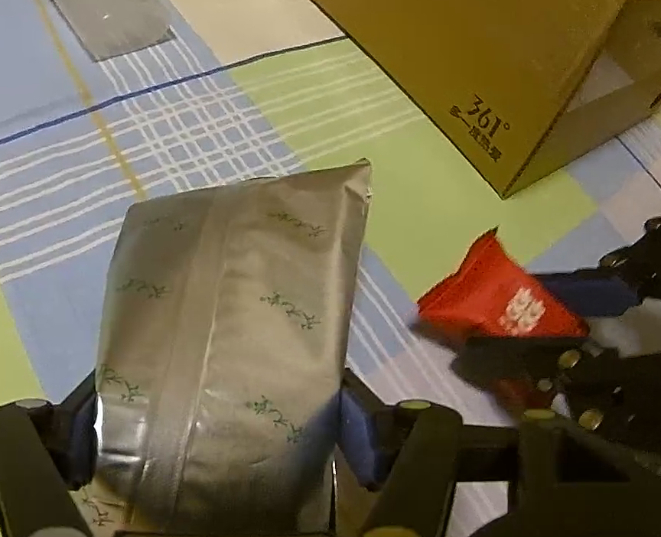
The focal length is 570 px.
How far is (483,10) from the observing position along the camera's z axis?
0.238 m

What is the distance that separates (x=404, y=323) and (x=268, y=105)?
12.9 centimetres

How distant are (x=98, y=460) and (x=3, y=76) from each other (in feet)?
0.745

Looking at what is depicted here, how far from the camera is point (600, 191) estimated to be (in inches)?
12.25

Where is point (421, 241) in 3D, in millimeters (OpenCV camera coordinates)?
(41, -12, 255)

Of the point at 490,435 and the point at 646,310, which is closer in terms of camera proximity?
the point at 490,435

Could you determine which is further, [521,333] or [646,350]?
[646,350]

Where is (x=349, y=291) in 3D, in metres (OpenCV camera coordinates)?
(0.005, 0.006, 0.151)

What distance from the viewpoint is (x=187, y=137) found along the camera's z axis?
0.253 meters

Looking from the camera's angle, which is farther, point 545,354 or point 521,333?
point 521,333

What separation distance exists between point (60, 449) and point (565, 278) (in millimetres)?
188

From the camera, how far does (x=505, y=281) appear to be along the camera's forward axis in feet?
0.692

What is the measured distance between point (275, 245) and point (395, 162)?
142 mm

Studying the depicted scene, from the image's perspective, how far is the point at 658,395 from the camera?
143mm

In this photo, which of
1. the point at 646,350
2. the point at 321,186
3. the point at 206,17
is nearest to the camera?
the point at 321,186

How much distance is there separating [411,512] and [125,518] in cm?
7.3

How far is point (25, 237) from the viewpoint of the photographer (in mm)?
205

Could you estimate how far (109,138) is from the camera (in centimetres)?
24.2

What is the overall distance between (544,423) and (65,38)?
292mm

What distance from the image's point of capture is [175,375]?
0.123 m

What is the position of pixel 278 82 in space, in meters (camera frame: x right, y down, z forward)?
(-0.026, -0.097, 0.288)

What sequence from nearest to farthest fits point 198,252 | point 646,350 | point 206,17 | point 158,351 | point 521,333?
point 158,351 < point 198,252 < point 521,333 < point 646,350 < point 206,17

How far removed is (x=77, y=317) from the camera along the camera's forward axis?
195 mm
